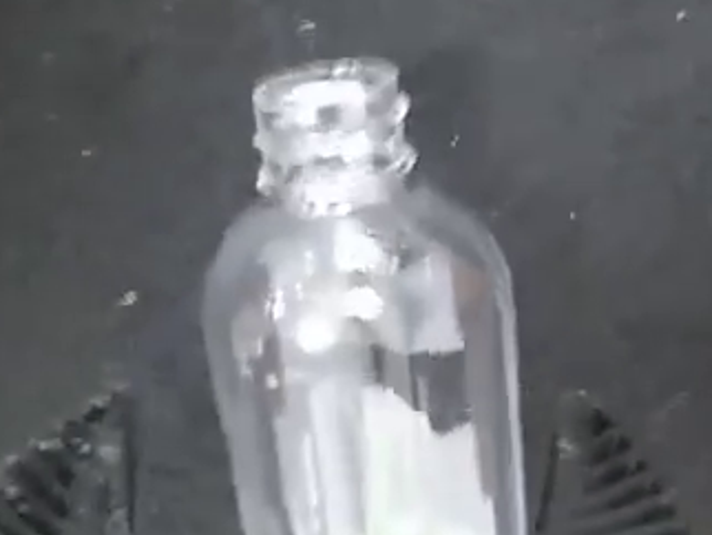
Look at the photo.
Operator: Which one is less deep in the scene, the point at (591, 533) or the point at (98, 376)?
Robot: Closer: the point at (591, 533)
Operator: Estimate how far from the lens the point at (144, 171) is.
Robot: It's about 15.0 cm away.
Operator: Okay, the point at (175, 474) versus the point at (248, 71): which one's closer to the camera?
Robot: The closer one is the point at (248, 71).
